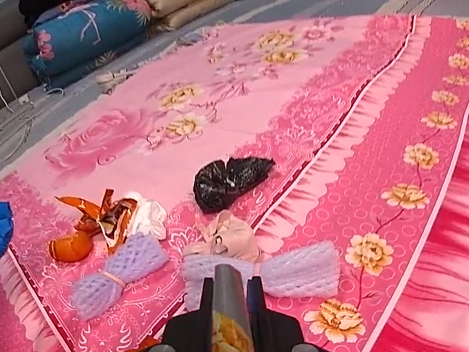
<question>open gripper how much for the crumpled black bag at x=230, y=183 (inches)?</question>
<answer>2.1</answer>
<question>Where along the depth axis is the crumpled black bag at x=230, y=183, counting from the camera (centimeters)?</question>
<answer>44.0</answer>
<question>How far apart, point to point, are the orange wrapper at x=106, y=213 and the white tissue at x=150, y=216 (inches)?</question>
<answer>2.7</answer>
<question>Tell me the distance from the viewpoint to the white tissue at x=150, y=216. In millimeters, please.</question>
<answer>430</answer>
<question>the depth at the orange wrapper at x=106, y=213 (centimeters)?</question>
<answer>44.6</answer>
